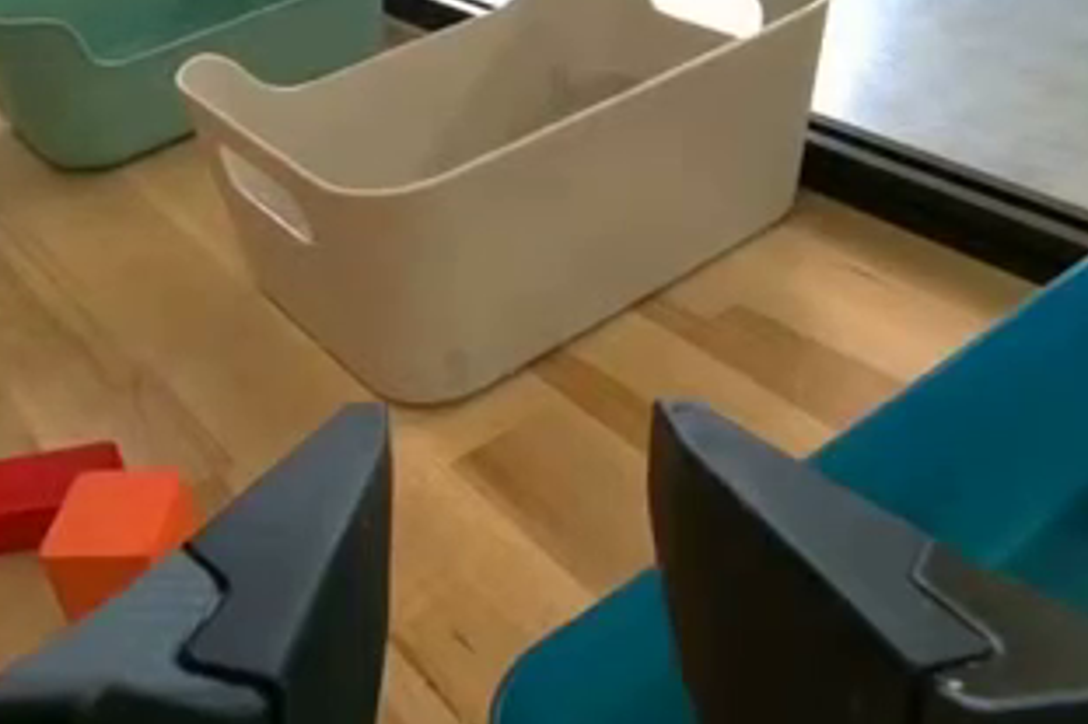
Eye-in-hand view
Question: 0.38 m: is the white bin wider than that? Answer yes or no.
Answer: no

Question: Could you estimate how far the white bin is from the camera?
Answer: 0.307 m

